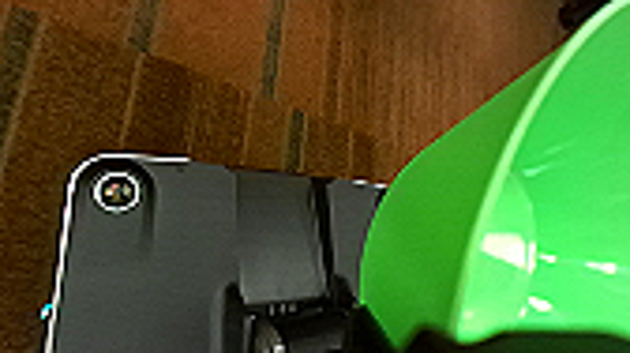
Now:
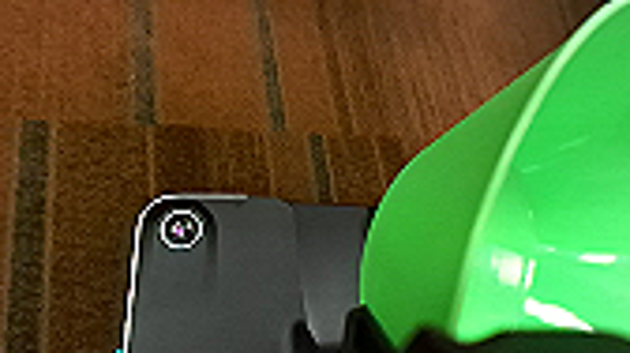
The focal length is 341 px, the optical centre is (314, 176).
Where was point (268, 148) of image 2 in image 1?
[250, 110]
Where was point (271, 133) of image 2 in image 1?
[258, 97]
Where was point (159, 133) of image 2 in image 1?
[149, 62]
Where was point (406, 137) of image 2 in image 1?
[382, 139]
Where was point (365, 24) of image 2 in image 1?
[376, 22]
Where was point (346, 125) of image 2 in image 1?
[330, 112]
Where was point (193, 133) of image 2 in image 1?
[182, 73]
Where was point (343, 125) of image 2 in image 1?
[326, 111]
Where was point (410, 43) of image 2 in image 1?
[411, 53]
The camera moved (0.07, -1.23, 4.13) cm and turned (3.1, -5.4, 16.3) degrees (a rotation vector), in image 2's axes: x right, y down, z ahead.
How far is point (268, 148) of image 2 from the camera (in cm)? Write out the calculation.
In image 1: (250, 110)
Lens distortion: small
Without the rotation = (250, 110) rotated by (-3.1, 5.4, -16.3) degrees = (270, 145)
Shift in y = 145 - 148 = -3 px, too small to triangulate
Estimated depth ≈ 87.9 cm
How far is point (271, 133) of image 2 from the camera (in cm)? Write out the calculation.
In image 1: (258, 97)
Lens distortion: small
Without the rotation = (258, 97) rotated by (-3.1, 5.4, -16.3) degrees = (274, 131)
Shift in x = 274 - 271 = 3 px, too small to triangulate
Estimated depth ≈ 89.6 cm
